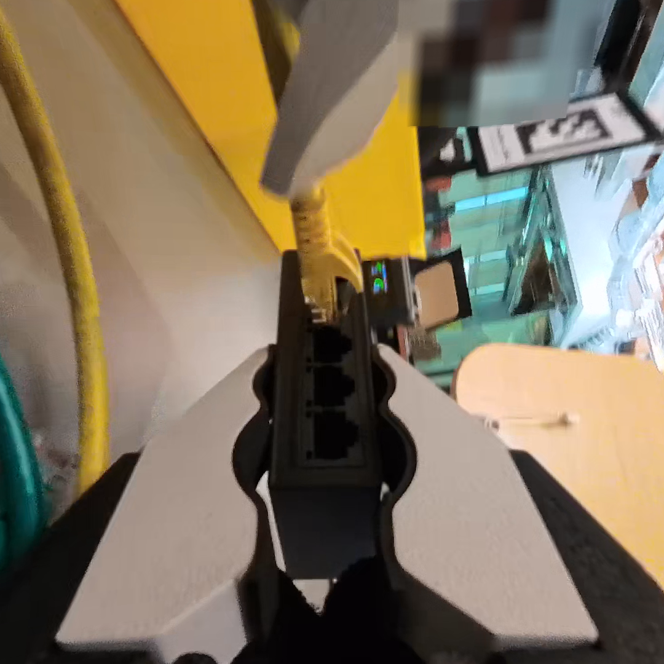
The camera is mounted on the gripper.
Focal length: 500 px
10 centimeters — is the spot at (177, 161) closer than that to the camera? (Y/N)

N.

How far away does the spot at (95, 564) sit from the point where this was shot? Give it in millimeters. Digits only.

68

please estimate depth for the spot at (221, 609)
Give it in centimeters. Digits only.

6

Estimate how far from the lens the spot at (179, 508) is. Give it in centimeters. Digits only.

8

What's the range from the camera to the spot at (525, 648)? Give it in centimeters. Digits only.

6

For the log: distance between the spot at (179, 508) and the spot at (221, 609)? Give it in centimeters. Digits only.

2

